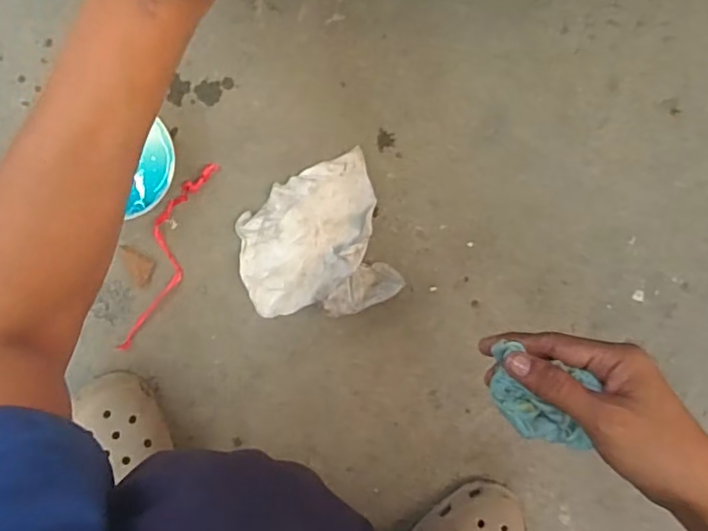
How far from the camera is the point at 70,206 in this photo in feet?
1.056

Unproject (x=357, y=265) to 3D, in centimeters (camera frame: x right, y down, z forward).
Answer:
(0.3, 0.0, 60.1)

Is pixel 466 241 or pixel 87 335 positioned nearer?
pixel 87 335

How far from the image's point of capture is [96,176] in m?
0.325

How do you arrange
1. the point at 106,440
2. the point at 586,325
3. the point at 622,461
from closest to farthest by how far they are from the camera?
the point at 622,461 → the point at 106,440 → the point at 586,325

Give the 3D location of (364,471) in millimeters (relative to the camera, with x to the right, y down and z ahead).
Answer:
(11, 231, 659)

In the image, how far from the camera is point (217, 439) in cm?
62.7

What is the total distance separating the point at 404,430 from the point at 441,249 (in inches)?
8.14

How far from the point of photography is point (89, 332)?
599mm

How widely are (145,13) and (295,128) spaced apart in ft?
1.023

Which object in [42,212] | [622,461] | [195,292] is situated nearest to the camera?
[42,212]

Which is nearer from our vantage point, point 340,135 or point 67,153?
point 67,153

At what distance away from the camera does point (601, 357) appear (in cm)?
38.8

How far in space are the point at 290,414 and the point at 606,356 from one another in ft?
1.186

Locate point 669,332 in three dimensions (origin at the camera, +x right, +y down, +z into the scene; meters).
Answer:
(0.372, 0.080, 0.722)

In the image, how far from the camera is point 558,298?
2.242 ft

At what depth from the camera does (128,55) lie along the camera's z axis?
0.314 metres

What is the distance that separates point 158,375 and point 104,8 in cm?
40.3

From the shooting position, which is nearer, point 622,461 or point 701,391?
point 622,461

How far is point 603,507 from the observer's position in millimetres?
719

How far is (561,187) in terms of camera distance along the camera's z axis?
0.666 meters

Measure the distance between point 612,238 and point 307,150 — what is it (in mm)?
361

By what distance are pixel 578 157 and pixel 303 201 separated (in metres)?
0.313
